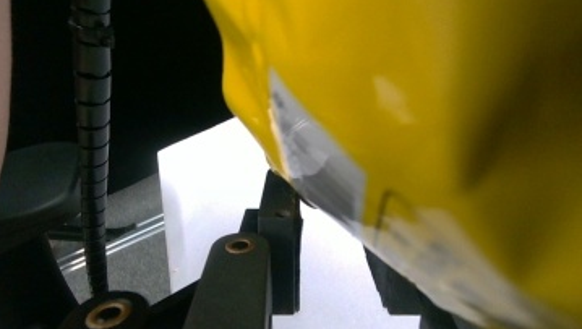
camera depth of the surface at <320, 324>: 20.6 centimeters
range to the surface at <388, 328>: 19.3 centimeters
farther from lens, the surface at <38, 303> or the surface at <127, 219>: The surface at <127, 219>
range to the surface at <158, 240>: 116.5 centimeters
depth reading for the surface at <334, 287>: 21.9 centimeters
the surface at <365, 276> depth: 21.8 centimeters
